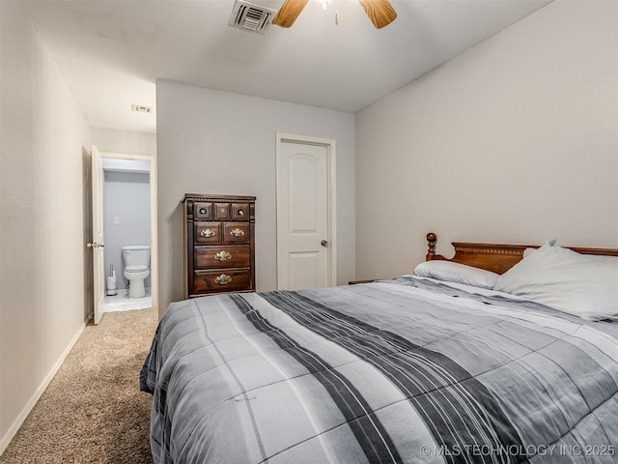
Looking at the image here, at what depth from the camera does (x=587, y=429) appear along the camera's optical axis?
2.98 ft

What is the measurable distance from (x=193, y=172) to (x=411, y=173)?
2169mm

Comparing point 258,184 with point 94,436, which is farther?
point 258,184

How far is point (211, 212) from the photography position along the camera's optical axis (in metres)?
2.81

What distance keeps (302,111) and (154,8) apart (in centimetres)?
191

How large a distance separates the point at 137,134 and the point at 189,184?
1.97 m

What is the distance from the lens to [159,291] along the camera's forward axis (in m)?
3.06

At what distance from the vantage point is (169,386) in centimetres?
100

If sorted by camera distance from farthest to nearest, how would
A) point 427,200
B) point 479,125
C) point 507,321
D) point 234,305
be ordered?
point 427,200, point 479,125, point 234,305, point 507,321

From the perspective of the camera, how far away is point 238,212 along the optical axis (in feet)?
9.54

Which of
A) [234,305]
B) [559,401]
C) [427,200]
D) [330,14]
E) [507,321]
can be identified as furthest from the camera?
[427,200]

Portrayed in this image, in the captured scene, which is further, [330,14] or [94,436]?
[330,14]

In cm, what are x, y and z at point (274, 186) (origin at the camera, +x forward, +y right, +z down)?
(359, -38, -51)

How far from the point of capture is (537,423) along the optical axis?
81cm

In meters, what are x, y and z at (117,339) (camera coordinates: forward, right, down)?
(3.26, -1.94, 1.09)

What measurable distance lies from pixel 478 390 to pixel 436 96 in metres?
2.73

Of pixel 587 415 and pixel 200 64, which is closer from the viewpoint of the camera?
pixel 587 415

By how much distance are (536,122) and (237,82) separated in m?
2.54

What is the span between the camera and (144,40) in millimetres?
2402

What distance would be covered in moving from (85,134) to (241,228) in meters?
2.59

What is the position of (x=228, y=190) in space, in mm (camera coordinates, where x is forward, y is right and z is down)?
(3377, -845, -430)

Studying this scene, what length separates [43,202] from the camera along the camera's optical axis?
2.35m

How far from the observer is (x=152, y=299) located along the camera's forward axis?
4.71 meters
